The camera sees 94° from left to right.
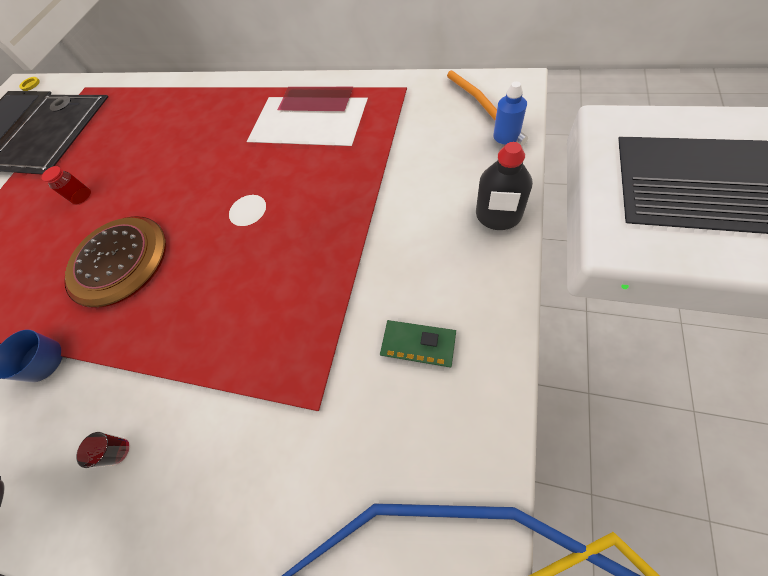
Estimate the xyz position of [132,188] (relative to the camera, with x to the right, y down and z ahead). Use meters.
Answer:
(-0.670, -0.265, 0.959)

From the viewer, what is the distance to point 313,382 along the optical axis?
65.2 centimetres

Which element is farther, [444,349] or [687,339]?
[687,339]

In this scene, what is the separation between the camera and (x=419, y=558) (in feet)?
1.706

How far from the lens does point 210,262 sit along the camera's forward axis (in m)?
0.809

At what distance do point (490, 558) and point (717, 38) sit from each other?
98.99 inches

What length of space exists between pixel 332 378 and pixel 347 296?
16.2 cm

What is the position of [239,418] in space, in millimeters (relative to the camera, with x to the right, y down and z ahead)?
(-260, 235, 649)

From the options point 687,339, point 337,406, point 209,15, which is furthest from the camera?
point 209,15

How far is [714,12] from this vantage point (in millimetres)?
1675

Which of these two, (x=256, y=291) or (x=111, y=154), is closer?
(x=256, y=291)

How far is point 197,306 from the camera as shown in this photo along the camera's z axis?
0.762 m

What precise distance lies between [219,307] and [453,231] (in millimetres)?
516

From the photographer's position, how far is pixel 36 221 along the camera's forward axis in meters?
0.957

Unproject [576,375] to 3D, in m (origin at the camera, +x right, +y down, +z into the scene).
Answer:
(0.699, 0.318, 1.309)

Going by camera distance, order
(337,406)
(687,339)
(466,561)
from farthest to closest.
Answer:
(687,339) → (337,406) → (466,561)

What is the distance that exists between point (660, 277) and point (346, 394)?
54.0 cm

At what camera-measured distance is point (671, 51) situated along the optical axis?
185.0 cm

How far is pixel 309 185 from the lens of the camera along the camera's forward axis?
34.26 inches

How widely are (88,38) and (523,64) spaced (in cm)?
291.8

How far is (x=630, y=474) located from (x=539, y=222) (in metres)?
0.964

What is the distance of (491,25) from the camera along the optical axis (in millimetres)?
1914

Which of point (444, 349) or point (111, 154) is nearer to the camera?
point (444, 349)
